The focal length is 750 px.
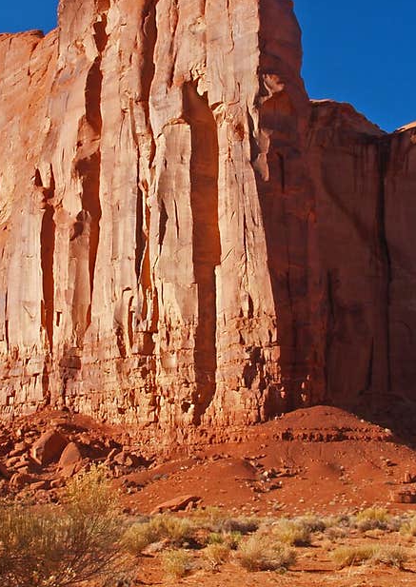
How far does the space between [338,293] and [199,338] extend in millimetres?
13928

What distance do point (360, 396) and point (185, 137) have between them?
16593 millimetres

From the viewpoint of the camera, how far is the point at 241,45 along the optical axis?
97.6ft

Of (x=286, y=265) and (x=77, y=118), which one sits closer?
(x=286, y=265)

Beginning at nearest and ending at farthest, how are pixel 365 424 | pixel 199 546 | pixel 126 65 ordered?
pixel 199 546, pixel 365 424, pixel 126 65

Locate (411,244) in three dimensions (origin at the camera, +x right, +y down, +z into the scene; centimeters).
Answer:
(1142, -272, 4238)

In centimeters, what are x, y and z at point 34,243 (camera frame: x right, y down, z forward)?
(-848, -247, 3667)

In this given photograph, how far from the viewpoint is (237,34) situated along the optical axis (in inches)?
1181

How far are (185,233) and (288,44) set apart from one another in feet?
28.2

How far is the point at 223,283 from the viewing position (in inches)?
1107

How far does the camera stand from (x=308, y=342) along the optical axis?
27350 millimetres

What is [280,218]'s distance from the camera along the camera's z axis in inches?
1112

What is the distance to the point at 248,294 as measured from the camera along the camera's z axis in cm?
2739

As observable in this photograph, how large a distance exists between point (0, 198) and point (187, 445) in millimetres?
21433

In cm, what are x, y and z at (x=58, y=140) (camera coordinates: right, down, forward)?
(-741, -759, 3728)

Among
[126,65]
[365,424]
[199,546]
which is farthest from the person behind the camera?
[126,65]

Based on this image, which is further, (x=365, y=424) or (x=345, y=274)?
(x=345, y=274)

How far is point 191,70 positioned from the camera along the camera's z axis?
3116 centimetres

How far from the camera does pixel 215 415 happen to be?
89.2 feet

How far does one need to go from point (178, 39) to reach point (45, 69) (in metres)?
13.1

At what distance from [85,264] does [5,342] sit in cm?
662

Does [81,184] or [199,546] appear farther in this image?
[81,184]

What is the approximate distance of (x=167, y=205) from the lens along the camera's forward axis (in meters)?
29.8
